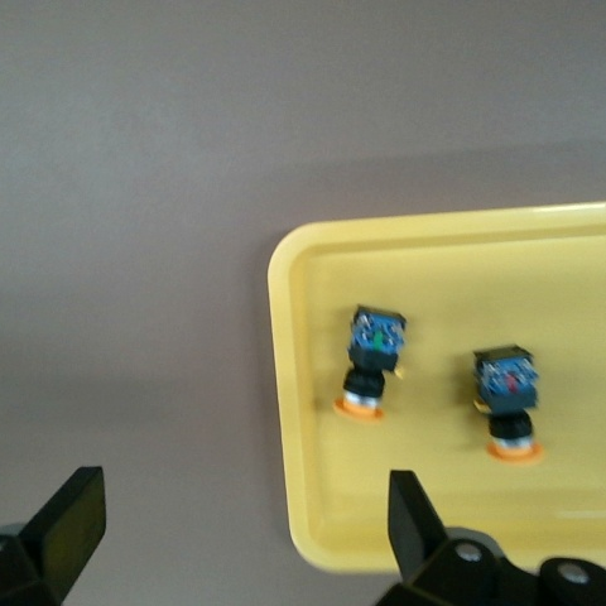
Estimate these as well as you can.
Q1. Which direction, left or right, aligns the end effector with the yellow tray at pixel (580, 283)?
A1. Right.

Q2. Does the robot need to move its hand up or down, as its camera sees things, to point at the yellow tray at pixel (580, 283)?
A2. Up.

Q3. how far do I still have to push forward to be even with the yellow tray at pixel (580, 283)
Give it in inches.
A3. Approx. 7.3 inches.

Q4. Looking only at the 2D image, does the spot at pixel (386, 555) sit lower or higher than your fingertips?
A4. Lower.

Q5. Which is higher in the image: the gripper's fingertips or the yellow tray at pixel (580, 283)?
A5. The yellow tray at pixel (580, 283).

